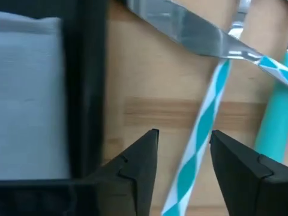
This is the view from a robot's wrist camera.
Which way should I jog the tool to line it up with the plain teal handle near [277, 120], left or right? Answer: right
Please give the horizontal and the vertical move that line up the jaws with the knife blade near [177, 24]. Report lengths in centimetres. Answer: left by 0.6 centimeters, then up by 6.1 centimeters
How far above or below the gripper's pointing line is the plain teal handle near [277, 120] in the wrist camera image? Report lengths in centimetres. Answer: up by 1.0 centimeters
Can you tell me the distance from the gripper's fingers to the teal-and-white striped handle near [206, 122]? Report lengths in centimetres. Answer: approximately 2.2 centimeters
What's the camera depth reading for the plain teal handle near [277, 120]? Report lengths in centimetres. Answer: approximately 11.1 centimeters
